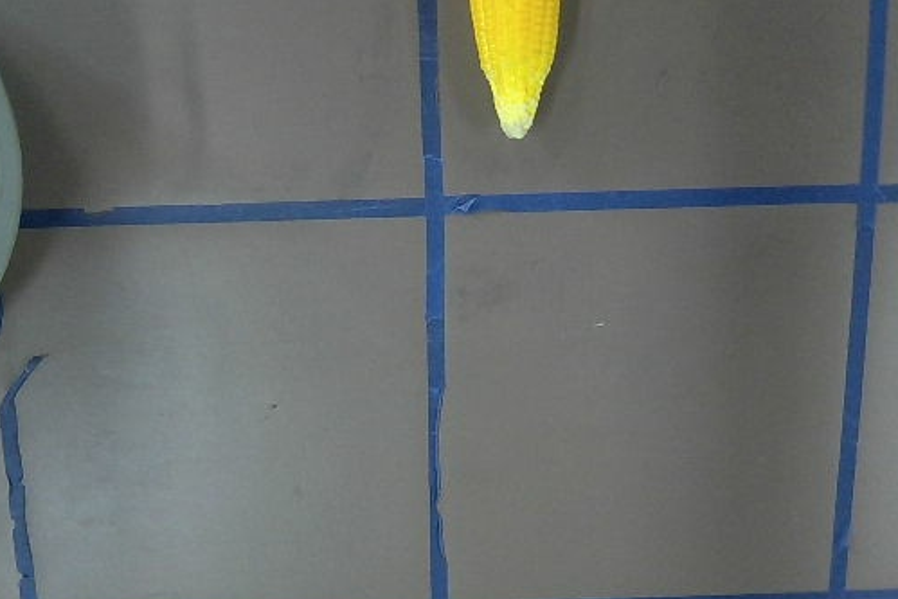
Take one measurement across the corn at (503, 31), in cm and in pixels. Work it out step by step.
Actual size ≈ 4.0 cm
Edge pixels: (474, 31), (556, 31)
Apparent size = 556 − 474 = 82 px
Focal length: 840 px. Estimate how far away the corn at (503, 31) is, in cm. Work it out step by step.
Distance from the camera = focal length × actual size ÷ apparent size = 840 × 4.0 ÷ 82 = 41.0 cm
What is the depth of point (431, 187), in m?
0.450
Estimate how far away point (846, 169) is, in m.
0.450
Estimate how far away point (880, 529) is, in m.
0.491
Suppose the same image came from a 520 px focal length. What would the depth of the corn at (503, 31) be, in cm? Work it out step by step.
Distance from the camera = focal length × actual size ÷ apparent size = 520 × 4.0 ÷ 82 = 25.4 cm
